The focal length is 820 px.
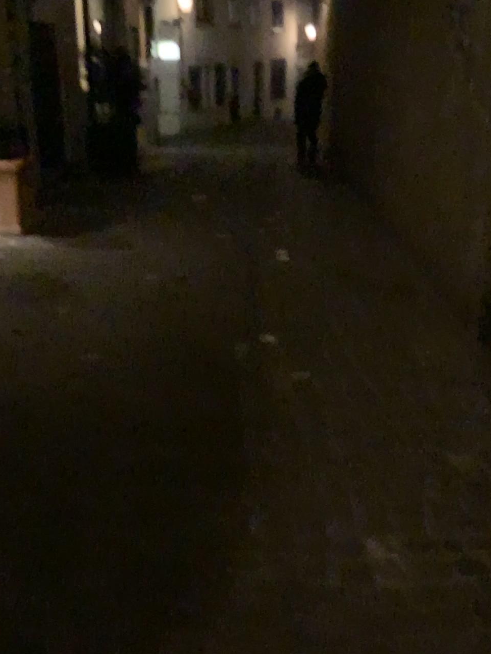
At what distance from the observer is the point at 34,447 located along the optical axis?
2.92 m

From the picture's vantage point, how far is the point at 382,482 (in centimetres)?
275

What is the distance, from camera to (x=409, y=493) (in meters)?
2.67

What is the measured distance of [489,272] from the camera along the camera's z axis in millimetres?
3938

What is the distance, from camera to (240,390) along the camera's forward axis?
11.5 ft

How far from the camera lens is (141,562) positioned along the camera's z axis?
2.28 metres

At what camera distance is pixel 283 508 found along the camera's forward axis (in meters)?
2.58

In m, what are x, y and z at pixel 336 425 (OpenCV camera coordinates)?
(0.36, 0.39, 3.18)

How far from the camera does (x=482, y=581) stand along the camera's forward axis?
2.20 m

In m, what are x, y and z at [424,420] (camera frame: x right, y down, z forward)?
(0.71, 0.37, 3.20)

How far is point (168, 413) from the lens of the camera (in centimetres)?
326

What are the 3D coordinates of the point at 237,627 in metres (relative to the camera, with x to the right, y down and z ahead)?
(-0.02, 0.76, 2.02)

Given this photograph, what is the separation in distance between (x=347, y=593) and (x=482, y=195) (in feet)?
8.18
